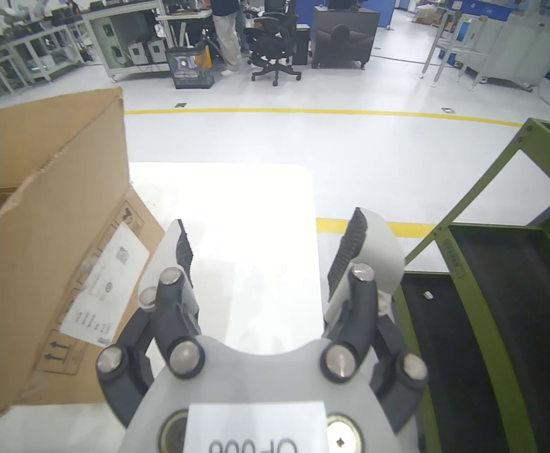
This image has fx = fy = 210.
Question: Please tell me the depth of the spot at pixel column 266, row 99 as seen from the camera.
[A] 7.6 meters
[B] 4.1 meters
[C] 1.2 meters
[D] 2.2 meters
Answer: [D] 2.2 meters

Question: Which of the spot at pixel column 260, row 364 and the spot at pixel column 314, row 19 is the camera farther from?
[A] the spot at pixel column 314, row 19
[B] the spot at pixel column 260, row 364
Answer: [A] the spot at pixel column 314, row 19

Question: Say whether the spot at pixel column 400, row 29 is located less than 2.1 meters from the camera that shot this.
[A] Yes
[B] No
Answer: [B] No

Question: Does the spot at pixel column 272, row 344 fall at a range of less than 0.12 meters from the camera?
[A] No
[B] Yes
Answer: [A] No

